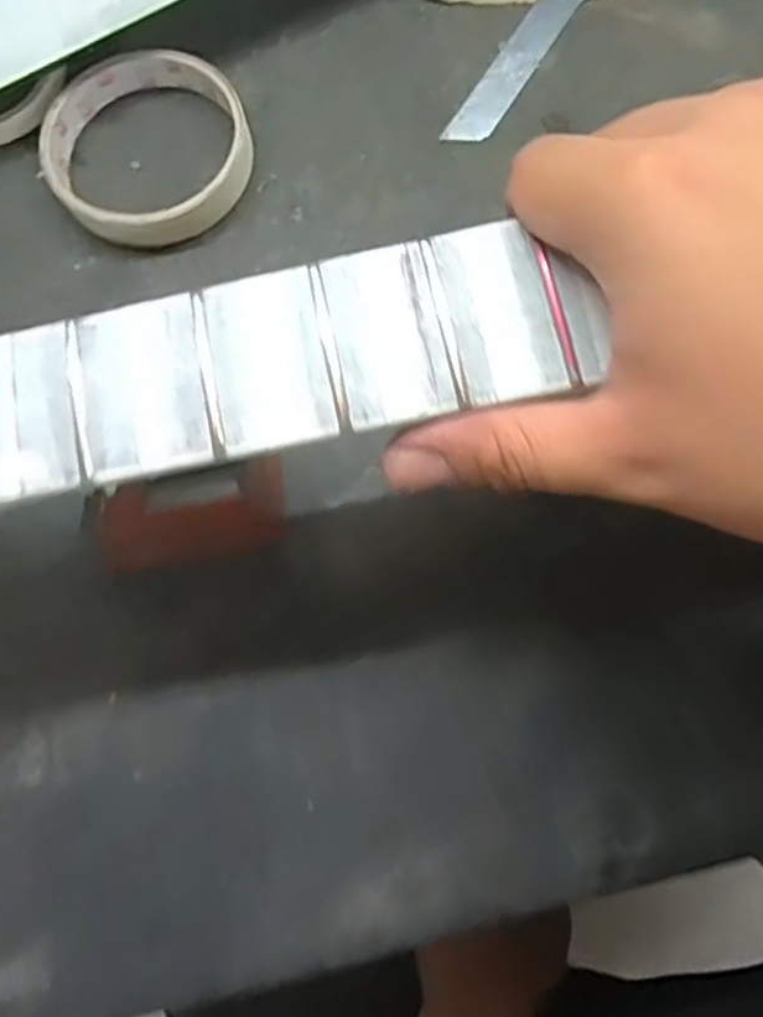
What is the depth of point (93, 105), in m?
0.32
